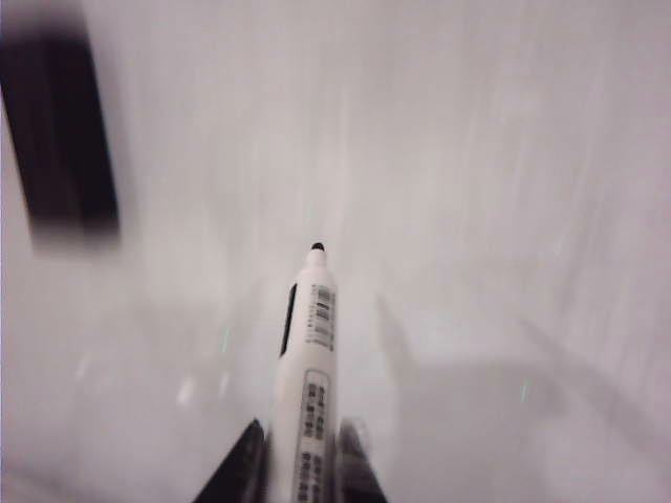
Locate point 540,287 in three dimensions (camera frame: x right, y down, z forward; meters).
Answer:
(0.098, 0.019, 0.235)

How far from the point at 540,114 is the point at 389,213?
0.09 meters

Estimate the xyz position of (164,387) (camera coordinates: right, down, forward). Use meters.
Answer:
(-0.126, 0.098, 0.340)

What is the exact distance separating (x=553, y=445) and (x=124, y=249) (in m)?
0.28

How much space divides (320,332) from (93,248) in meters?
0.27

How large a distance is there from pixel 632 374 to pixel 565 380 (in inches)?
1.18

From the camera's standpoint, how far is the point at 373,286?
26.6 centimetres

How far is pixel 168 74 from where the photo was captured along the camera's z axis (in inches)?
10.83

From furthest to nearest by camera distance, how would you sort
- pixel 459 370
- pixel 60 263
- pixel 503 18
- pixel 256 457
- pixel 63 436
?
pixel 63 436
pixel 60 263
pixel 459 370
pixel 503 18
pixel 256 457

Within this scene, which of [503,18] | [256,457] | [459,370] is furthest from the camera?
[459,370]

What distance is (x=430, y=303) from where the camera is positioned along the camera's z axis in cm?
25.7

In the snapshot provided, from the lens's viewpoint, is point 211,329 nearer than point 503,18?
No

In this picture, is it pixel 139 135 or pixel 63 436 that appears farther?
pixel 63 436

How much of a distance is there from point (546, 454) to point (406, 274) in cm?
12.2

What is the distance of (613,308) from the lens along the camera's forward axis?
0.23 meters

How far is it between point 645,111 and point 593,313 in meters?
0.09

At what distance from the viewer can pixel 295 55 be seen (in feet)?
0.81

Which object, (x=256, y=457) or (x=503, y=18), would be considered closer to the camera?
(x=256, y=457)

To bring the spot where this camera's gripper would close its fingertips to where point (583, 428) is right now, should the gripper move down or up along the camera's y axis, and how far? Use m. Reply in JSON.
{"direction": "down", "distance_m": 0.054}

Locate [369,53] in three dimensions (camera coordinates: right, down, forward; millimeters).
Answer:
(14, -96, 235)

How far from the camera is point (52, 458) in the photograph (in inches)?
15.89

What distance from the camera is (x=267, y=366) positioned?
0.30 m

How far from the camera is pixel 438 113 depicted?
0.23 meters

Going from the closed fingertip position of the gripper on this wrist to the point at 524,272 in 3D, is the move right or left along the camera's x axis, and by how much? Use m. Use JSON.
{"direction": "right", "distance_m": 0.099}

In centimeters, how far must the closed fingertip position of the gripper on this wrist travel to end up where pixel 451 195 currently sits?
16.9

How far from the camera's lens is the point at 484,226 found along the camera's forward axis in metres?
0.24

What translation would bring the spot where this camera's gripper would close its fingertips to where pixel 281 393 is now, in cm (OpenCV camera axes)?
(-0.4, -0.6, 0.7)
